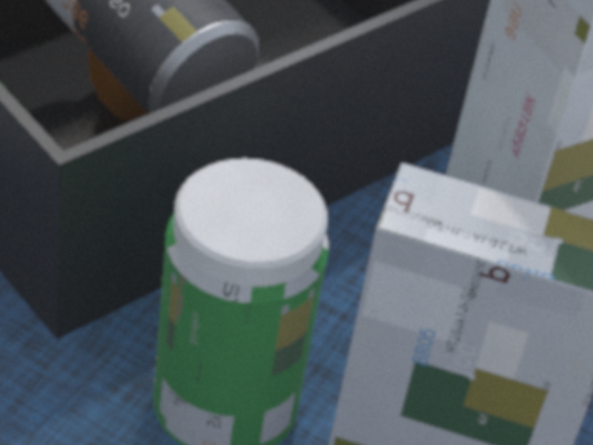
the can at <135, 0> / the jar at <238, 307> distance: 7.3 in
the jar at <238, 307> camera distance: 25.9 in
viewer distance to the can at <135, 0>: 30.1 in
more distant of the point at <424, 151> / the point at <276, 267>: the point at <424, 151>
